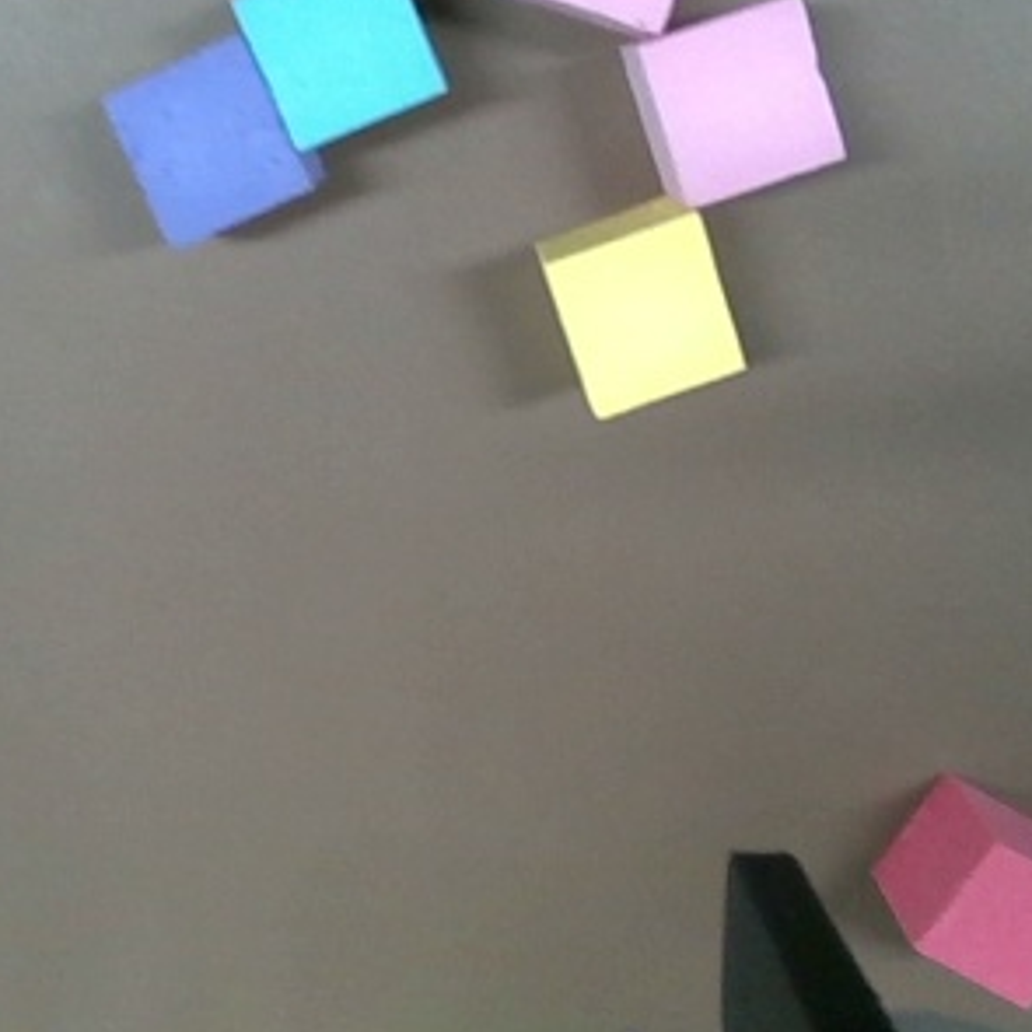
To put the blue cube at (337,29) dead centre, is aiming the camera a bit more to the left the correct fix?
yes
In top-left-origin pixel coordinates, is the y of the matte yellow foam cube at (638,292) minus the y of the blue cube at (337,29) negative or positive?
positive
From the camera's view, which way should the blue cube at (337,29) not be slid if it is meant to get closer to the matte yellow foam cube at (638,292) sideways: right or left?
left
To guide a person at the camera from the pink block at (988,893) to the matte yellow foam cube at (638,292), do I say go right or left?
left
If the photo were rotated 90 degrees clockwise, which would be further left: the matte yellow foam cube at (638,292) or the blue cube at (337,29)?
the matte yellow foam cube
